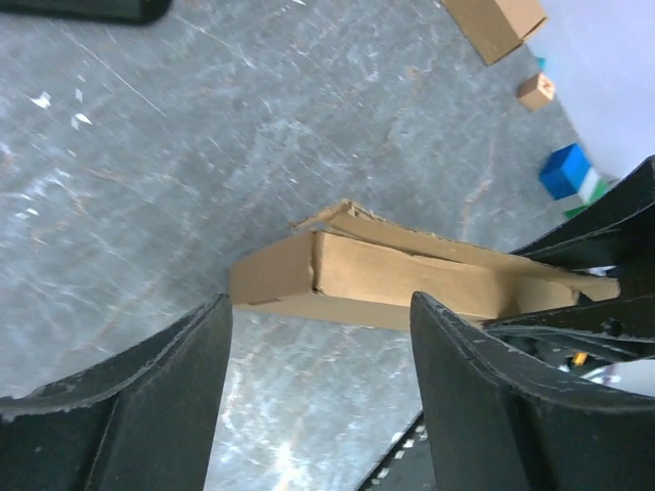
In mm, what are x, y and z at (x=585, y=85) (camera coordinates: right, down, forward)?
(368, -228, 627)

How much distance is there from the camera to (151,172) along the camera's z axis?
31.1cm

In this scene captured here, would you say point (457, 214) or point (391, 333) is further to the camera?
point (457, 214)

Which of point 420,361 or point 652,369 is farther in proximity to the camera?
point 652,369

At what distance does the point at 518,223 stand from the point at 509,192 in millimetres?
38

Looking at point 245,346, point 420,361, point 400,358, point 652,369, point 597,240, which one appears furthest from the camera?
point 652,369

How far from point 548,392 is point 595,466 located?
0.016 m

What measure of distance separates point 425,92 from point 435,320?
0.420 metres

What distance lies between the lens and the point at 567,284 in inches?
11.31

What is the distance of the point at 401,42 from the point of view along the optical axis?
48.4 cm

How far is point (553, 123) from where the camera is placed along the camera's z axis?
60.8cm

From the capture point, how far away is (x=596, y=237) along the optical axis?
22.2 cm

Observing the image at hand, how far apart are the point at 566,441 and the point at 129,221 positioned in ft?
0.964

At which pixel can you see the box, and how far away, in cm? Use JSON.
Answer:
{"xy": [365, 277], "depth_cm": 21.8}

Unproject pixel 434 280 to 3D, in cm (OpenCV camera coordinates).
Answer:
(5.8, 1.9, 24.2)

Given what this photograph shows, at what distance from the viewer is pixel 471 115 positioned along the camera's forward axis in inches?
20.34

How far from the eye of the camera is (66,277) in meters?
0.269

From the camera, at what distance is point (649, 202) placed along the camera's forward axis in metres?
0.188
